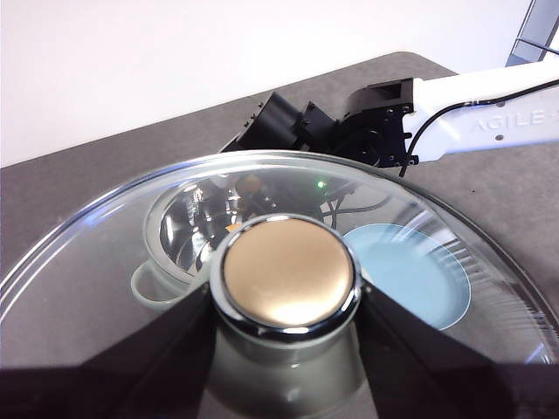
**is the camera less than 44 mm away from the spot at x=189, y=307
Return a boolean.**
False

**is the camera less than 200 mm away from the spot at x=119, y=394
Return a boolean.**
True

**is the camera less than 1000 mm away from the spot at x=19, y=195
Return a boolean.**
True

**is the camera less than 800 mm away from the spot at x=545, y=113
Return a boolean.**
True

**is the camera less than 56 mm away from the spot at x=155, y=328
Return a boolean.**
False

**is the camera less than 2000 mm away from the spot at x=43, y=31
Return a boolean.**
True

